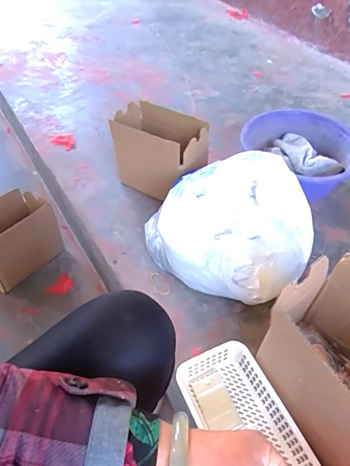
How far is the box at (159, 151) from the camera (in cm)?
86.4
